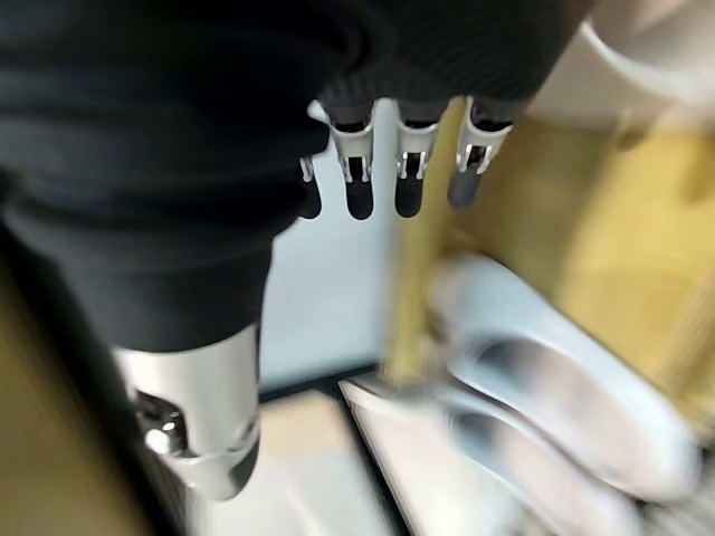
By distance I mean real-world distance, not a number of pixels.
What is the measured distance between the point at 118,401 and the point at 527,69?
10.55 inches

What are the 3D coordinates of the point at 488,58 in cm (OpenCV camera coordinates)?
(2.7, -4.1, 6.4)

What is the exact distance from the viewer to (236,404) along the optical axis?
0.207 ft

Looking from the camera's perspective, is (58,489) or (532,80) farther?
(58,489)

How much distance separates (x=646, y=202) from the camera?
0.225 metres

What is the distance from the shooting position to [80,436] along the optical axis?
0.614 feet

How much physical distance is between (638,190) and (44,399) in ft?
1.168

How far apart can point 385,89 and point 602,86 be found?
186 mm

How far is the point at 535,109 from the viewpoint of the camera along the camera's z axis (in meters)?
0.255

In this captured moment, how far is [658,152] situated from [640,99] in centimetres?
5.4

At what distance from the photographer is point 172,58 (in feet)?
0.125

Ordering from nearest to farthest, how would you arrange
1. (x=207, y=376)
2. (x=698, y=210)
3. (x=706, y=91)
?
(x=207, y=376) < (x=706, y=91) < (x=698, y=210)

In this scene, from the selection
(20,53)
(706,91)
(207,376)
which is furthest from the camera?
(706,91)

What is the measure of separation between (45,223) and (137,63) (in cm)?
2.2

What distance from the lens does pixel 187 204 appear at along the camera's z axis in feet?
0.149

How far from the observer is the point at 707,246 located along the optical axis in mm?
199

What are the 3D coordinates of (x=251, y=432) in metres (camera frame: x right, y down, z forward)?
(-0.018, 0.030, 0.070)

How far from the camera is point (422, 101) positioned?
0.076 m

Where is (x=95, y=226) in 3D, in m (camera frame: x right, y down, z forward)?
(-0.029, -0.007, 0.043)

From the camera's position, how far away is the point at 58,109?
0.037 m

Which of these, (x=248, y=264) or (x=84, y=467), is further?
(x=84, y=467)

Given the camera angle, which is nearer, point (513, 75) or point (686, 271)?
point (513, 75)
